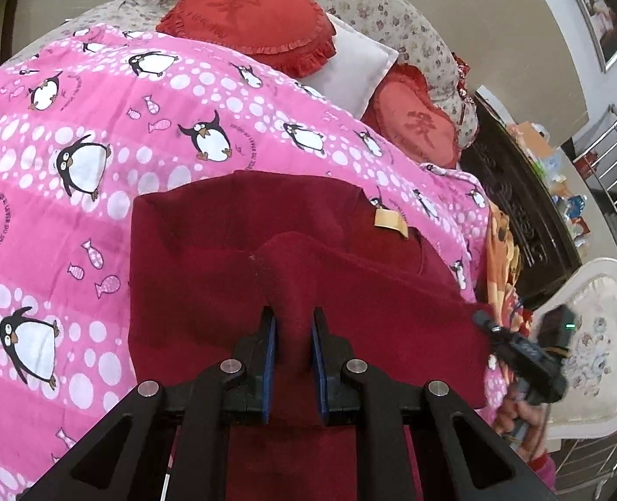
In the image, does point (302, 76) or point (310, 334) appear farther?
point (302, 76)

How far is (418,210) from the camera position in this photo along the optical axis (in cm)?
32.0

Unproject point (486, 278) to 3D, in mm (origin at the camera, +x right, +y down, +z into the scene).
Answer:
(378, 57, 476)

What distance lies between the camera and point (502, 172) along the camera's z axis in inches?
37.26

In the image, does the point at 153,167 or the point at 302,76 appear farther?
the point at 302,76

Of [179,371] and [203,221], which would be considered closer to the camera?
[179,371]

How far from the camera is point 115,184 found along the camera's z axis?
16.0 cm

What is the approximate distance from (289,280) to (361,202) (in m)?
0.156

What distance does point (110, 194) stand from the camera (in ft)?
0.517

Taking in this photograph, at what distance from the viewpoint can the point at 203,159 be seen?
0.193 m

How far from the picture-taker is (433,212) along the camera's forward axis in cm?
34.2

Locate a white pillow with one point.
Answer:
(355,72)

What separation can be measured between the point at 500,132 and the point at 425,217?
3.619 feet

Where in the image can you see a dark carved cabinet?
(525, 211)

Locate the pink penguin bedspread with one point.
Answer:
[76,164]

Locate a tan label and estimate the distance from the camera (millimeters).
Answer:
[390, 222], 252 millimeters

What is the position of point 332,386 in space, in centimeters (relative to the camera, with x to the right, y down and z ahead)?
(0.8, 4.1, 7.4)

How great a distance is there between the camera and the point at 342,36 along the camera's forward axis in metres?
0.526

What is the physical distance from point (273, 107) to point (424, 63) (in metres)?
0.767

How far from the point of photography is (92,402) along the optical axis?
0.108 metres

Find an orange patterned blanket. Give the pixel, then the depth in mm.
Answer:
(501, 246), 474 mm

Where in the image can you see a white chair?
[599, 329]

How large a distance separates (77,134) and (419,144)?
2.674 ft
